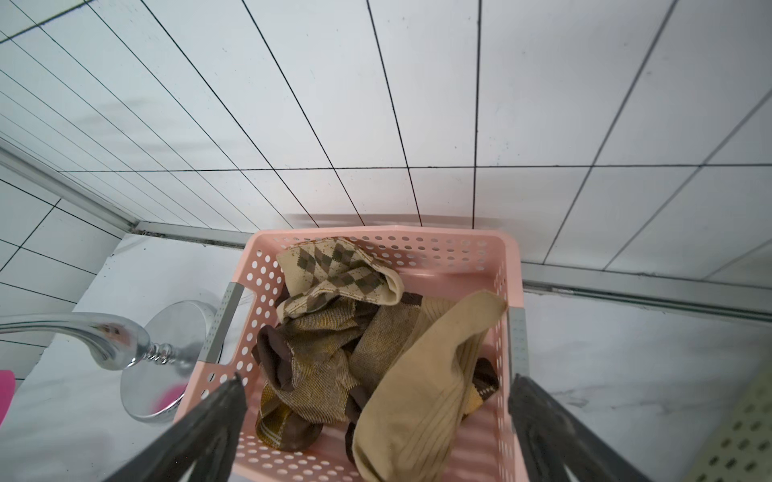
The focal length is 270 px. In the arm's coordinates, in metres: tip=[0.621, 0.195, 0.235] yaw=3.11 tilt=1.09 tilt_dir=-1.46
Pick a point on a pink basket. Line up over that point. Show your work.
Pink basket: pixel (448, 263)
Going straight down, the gripper lands at: (426, 421)
Error right in the picture ≈ 0.038 m
Error up in the picture ≈ 0.134 m
Picture right, in the arm's axes = (cos(yaw), sin(yaw)) = (cos(3.11), sin(3.11)) = (-1.000, 0.032)
Picture up, in the arm's axes = (-sin(yaw), cos(yaw)) = (-0.032, -1.000)
Move = error right × picture right + error up × picture up = 0.038 × (-1.000, 0.032) + 0.134 × (-0.032, -1.000) = (-0.042, -0.133) m
Target = tip + move = (0.621, 0.195) + (-0.042, -0.133) = (0.579, 0.062) m
Distance to move = √((-0.042)² + (-0.133)²) = 0.139 m
Already lined up (within 0.02 m)? 0.139 ≥ 0.02, so no
